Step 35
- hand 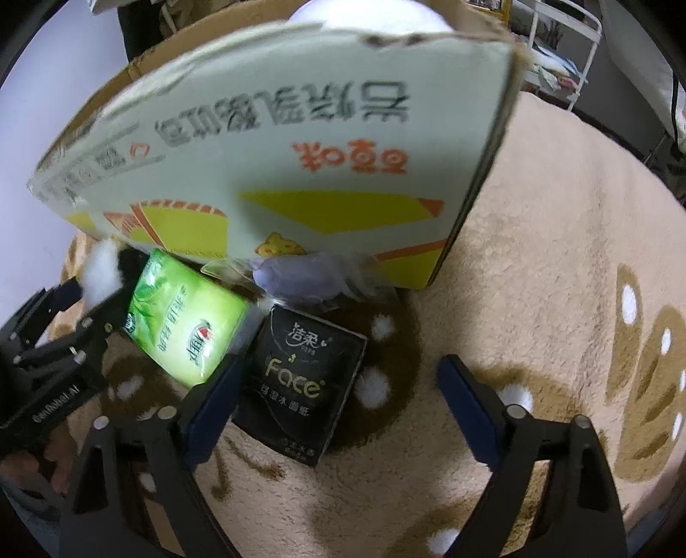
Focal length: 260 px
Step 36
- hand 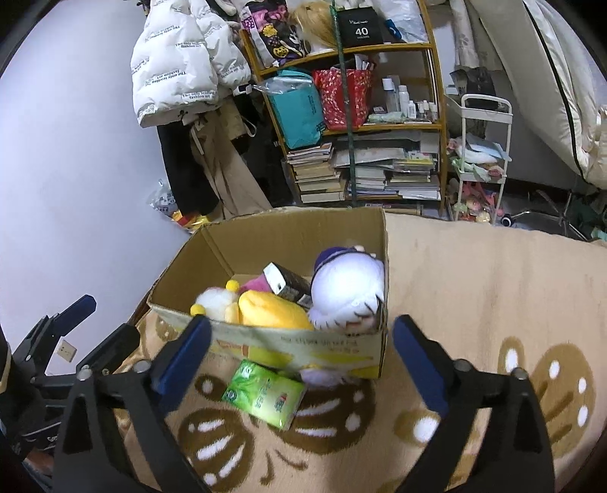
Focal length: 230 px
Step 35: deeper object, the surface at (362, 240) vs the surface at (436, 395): the surface at (436, 395)
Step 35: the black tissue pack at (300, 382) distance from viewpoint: 4.1 inches
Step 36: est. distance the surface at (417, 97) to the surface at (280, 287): 41.4 inches
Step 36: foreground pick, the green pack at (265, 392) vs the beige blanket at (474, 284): the green pack
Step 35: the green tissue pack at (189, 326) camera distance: 4.1 inches
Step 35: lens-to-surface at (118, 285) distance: 4.4 inches
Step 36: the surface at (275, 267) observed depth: 10.6 inches
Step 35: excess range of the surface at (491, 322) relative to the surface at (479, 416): 1.8 inches
